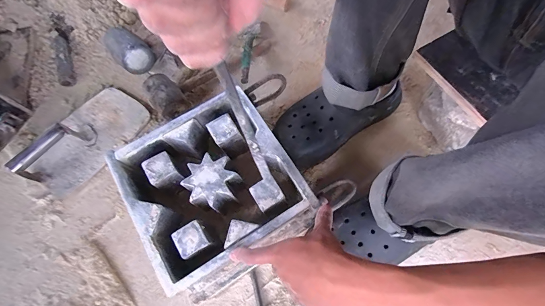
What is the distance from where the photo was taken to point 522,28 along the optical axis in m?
0.309

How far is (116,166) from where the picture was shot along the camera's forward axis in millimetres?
445

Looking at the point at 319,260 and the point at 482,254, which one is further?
the point at 482,254

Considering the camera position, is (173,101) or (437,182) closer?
(437,182)

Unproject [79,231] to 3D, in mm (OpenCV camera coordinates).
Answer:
(-340, 140, 549)

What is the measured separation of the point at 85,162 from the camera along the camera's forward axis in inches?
23.39

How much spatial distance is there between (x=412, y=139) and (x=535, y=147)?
1.442 ft

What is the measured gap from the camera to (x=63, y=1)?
0.742 meters

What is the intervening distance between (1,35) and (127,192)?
0.593 meters

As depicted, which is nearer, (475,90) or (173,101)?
(475,90)

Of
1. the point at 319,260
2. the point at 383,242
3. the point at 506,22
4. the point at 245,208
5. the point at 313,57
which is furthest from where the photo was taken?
the point at 313,57

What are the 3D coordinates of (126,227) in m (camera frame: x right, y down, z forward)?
(-0.260, 0.134, 0.547)

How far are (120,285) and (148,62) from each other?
1.421 feet

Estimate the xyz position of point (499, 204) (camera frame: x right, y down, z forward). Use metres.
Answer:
(0.151, 0.034, 0.181)

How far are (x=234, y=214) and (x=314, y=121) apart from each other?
8.20 inches

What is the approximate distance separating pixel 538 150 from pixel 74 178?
67.3cm

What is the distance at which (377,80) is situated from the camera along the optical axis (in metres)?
0.422

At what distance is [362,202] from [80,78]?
2.135 feet

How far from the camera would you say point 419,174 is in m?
0.248

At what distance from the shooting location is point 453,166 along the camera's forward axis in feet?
0.643

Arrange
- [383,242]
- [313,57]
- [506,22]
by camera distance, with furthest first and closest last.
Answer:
[313,57] → [383,242] → [506,22]

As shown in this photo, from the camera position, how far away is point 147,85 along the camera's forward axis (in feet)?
1.924

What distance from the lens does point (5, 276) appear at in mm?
533
